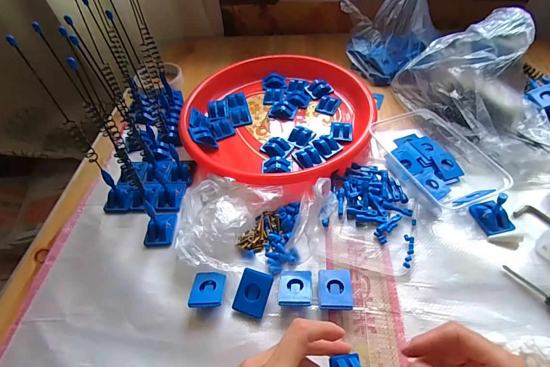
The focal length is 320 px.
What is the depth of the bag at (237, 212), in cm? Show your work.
Opposite edges: (179, 221), (321, 226)
True span: about 16.9 cm
Apparent span = sqrt((321 - 179)^2 + (226 - 221)^2) = 142 px
Distance = focal length * true span / apparent span = 320 * 16.9 / 142 = 38.1 cm
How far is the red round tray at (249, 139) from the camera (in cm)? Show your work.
Opposite edges: (179, 119), (377, 119)
True span: about 31.8 cm
Apparent span = 377 - 179 = 198 px
Distance = focal length * true span / apparent span = 320 * 31.8 / 198 = 51.4 cm
